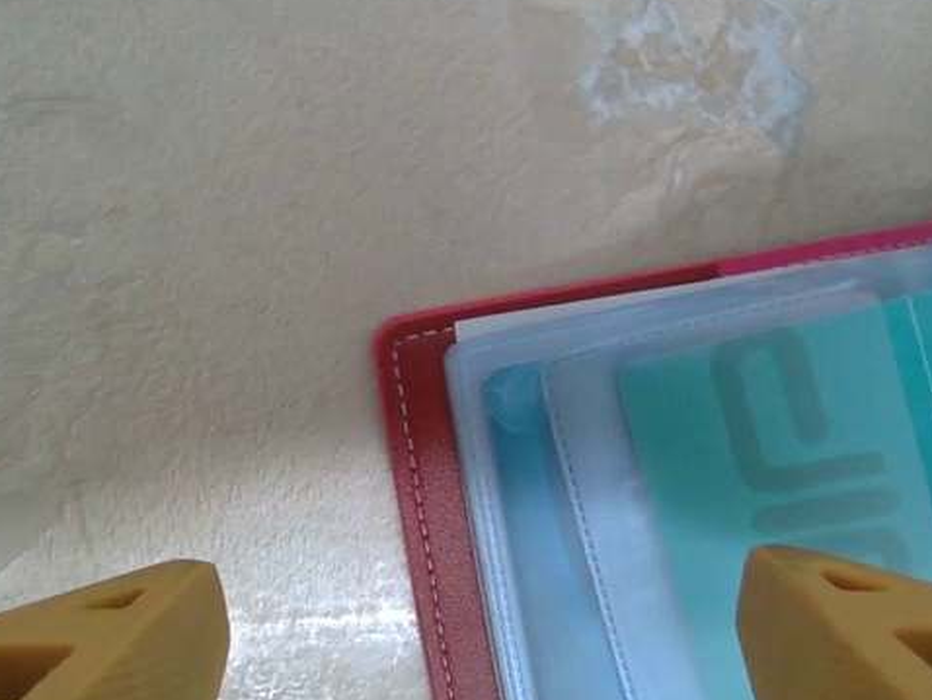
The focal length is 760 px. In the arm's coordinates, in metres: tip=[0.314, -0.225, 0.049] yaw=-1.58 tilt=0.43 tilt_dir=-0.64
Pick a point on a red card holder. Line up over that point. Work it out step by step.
Red card holder: pixel (412, 342)
Where the gripper would land: (423, 498)
Offset right in the image ≈ -0.002 m
Offset up in the image ≈ 0.026 m
Image right, in the arm's axes = (cos(yaw), sin(yaw)) = (cos(-1.58), sin(-1.58)) = (-0.009, -1.000)
Image up, in the arm's axes = (-sin(yaw), cos(yaw)) = (1.000, -0.009)
Move = offset right * image right + offset up * image up = -0.002 * (-0.009, -1.000) + 0.026 * (1.000, -0.009) = (0.026, 0.002) m
New position = tip + move = (0.314, -0.225) + (0.026, 0.002) = (0.340, -0.223) m
Distance to move = sqrt(0.026^2 + 0.002^2) = 0.026 m
Already lined up (within 0.02 m)? 0.026 >= 0.02, so no
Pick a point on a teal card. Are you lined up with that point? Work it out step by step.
Teal card: pixel (868, 435)
Where the gripper would land: (423, 498)
Offset right in the image ≈ 0.069 m
Offset up in the image ≈ 0.011 m
Image right, in the arm's axes = (cos(yaw), sin(yaw)) = (cos(-1.58), sin(-1.58)) = (-0.009, -1.000)
Image up, in the arm's axes = (-sin(yaw), cos(yaw)) = (1.000, -0.009)
Move = offset right * image right + offset up * image up = 0.069 * (-0.009, -1.000) + 0.011 * (1.000, -0.009) = (0.010, -0.069) m
New position = tip + move = (0.314, -0.225) + (0.010, -0.069) = (0.324, -0.294) m
Distance to move = sqrt(0.010^2 + (-0.069)^2) = 0.070 m
Lined up (within 0.02 m)? 0.070 >= 0.02, so no
